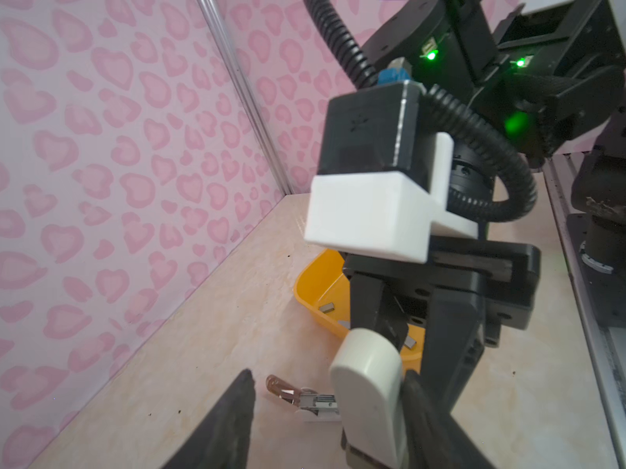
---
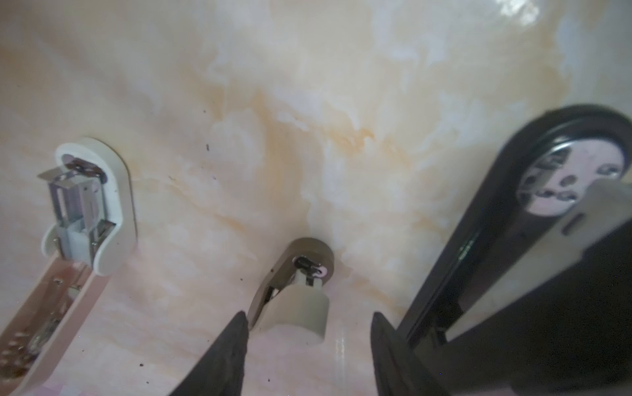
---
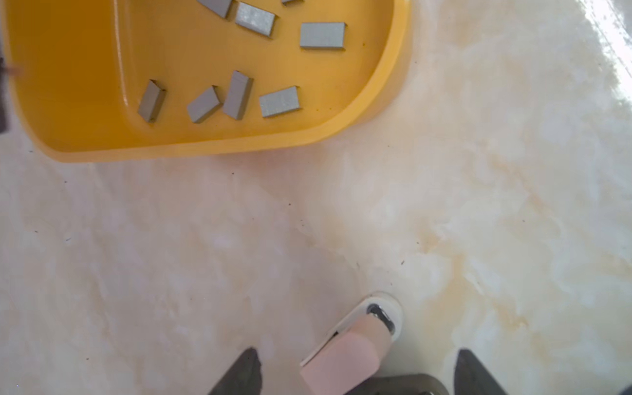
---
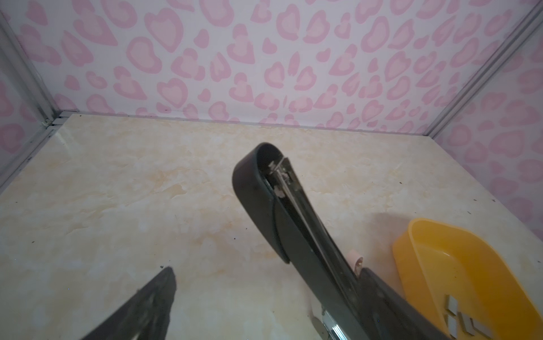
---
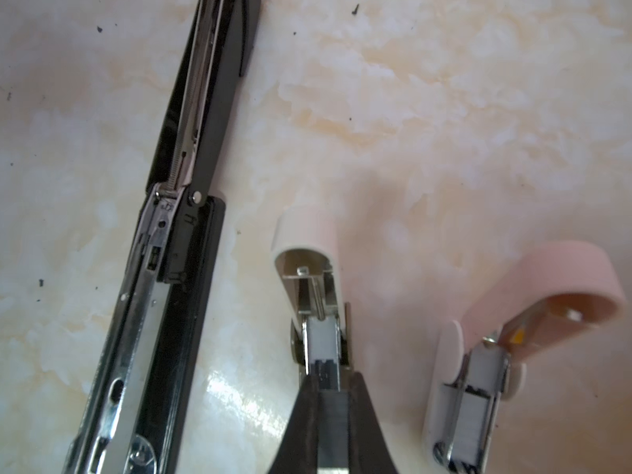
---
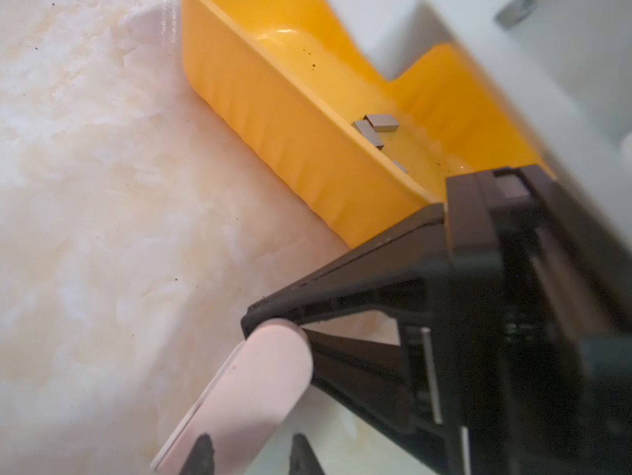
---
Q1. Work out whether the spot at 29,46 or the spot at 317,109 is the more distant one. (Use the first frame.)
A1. The spot at 317,109.

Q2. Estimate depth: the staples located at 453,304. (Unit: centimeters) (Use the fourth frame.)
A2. Approximately 31.0 centimeters.

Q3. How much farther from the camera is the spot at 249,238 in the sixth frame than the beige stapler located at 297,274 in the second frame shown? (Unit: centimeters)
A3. 7.7 centimeters.

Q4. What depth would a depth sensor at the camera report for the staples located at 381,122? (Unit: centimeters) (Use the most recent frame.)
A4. Approximately 28.2 centimeters.

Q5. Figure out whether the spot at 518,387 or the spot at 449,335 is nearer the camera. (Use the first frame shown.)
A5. The spot at 449,335.

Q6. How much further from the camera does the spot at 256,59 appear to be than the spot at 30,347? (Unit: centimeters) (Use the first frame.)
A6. Approximately 28.1 centimeters.

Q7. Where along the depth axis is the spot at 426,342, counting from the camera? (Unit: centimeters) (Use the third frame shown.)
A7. Approximately 18.5 centimeters.

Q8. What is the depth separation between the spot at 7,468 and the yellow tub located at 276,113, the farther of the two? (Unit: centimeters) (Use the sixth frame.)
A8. Approximately 8.6 centimeters.

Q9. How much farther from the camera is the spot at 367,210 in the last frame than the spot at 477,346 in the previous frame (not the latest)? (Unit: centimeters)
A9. 7.0 centimeters.

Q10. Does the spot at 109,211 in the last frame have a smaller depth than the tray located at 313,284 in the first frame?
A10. Yes.

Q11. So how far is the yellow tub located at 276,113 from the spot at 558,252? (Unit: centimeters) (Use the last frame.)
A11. Approximately 13.9 centimeters.

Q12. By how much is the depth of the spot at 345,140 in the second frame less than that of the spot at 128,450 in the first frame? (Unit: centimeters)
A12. 30.3 centimeters.

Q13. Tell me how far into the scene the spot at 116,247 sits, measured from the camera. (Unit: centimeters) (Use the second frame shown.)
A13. Approximately 11.9 centimeters.

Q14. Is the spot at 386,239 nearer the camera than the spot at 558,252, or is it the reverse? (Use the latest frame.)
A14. The spot at 558,252.

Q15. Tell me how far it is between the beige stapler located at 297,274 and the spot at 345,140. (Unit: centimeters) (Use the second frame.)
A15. Approximately 6.5 centimeters.

